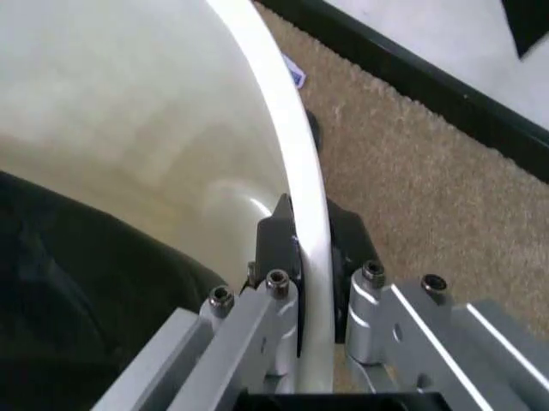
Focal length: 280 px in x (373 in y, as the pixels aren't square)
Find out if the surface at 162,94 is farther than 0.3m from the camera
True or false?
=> false
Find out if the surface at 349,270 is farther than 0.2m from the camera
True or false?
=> false
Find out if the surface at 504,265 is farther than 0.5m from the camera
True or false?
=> false
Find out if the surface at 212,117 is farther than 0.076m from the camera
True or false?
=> true
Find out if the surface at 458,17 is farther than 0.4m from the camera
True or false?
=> false
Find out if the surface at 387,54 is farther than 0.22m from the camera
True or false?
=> true
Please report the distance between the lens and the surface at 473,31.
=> 0.246m
